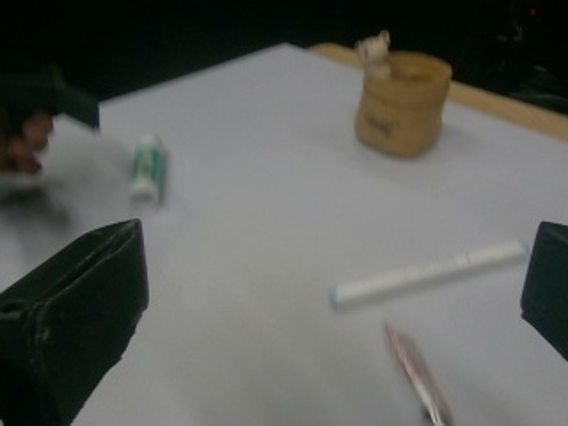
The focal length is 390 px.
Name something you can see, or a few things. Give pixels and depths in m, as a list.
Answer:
- pen [428, 272]: 0.254 m

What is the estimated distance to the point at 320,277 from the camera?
27.1 cm

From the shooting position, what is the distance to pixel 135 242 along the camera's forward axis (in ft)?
0.266

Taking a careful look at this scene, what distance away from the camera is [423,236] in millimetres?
294

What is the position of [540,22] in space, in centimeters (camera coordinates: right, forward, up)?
(112.4, 164.8, 83.7)

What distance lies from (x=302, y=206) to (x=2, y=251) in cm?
24.6

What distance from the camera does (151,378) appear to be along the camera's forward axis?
22.5 cm

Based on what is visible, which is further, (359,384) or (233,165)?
(233,165)

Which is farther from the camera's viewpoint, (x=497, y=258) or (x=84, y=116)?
(x=84, y=116)

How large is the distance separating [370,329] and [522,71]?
2.028 metres

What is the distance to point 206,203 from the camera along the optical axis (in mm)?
344

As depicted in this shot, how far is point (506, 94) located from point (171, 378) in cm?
200.4

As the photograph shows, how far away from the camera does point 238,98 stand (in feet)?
1.662

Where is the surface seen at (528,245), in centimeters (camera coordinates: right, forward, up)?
(18.0, 27.9, -2.4)

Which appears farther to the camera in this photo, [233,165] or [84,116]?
[233,165]

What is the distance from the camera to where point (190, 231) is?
1.041 ft

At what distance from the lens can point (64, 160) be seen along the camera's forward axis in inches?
16.32

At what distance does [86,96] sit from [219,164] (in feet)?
0.436
